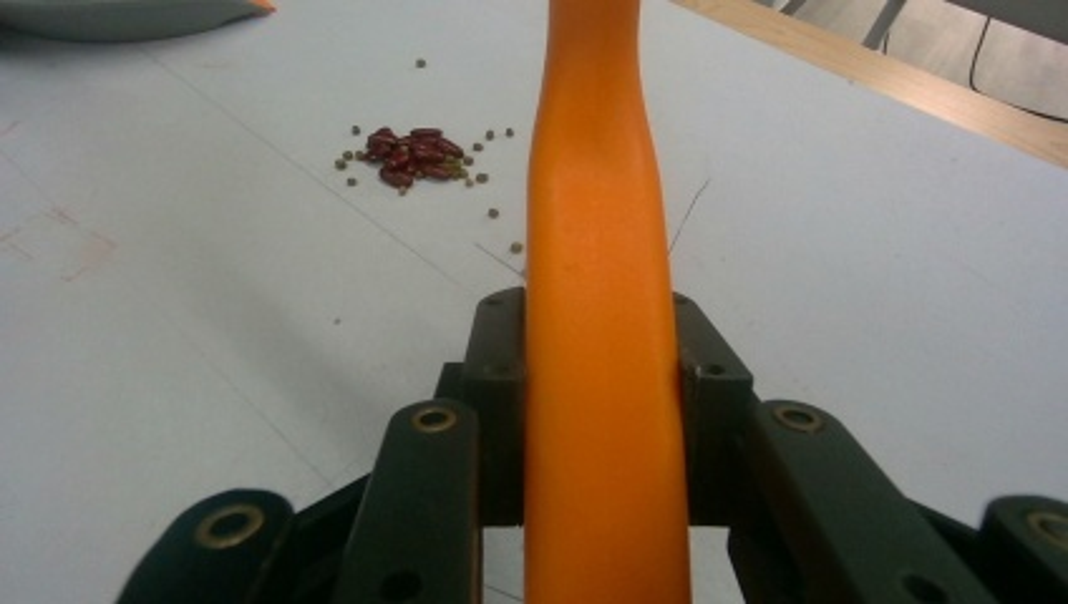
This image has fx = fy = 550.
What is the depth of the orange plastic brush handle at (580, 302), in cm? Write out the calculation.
Real span ≈ 2.3 cm
Edges: (525, 304), (671, 300)
Span in the image = √((671 − 525)² + (304 − 300)²) = 146 px
Depth = focal length × real span ÷ span in the image = 550 × 2.3 ÷ 146 = 8.7 cm
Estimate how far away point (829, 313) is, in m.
0.250
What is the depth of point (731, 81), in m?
0.353
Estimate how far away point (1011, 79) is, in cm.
162.0
